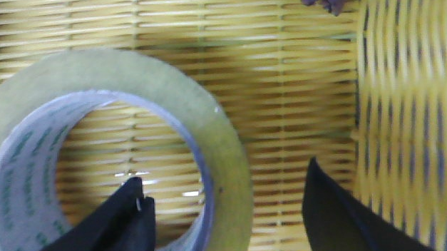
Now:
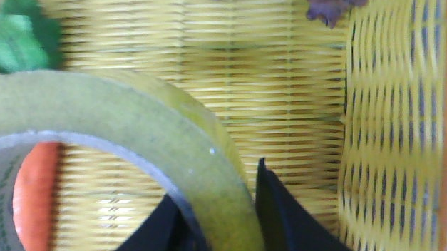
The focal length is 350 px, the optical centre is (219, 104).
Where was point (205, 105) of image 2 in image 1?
hidden
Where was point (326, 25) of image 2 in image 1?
[329, 11]
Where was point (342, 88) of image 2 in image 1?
[353, 94]
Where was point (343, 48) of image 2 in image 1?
[353, 40]
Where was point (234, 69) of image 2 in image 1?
[209, 75]
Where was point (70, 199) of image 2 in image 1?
out of view
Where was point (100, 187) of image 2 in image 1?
hidden
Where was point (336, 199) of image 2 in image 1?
hidden
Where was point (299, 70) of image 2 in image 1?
[295, 72]
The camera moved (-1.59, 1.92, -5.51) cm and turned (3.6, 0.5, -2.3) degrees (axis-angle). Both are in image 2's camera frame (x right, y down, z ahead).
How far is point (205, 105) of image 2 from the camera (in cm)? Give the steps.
Same point in image 1: hidden, so can't triangulate
Depth ~ 23.2 cm
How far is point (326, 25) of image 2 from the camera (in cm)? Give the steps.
Same point in image 1: (329, 11)
Lens distortion: small
With the camera's turn undone = (329, 11) rotated by (-3.6, -0.5, 2.3) degrees = (327, 39)
Disparity in y = 39 - 25 = 14 px
Pixels from centre = 39 - 104 = -65 px
Depth = (focal length * move down - pixels from centre * move ahead) / disparity = (350 * 1.92 - (-65) * (-5.51)) / 14 = (672 - 358.15) / 14 = 313.85 / 14 = 22.4 cm
